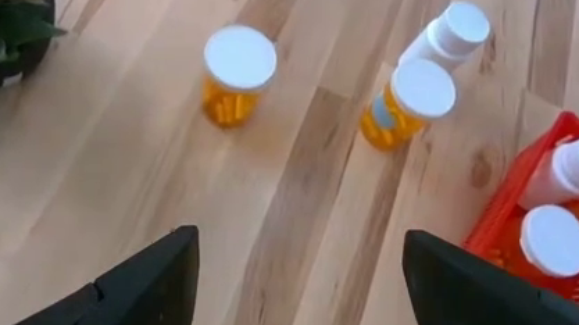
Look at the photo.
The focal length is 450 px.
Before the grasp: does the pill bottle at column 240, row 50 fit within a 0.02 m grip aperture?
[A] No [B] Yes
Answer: [A] No
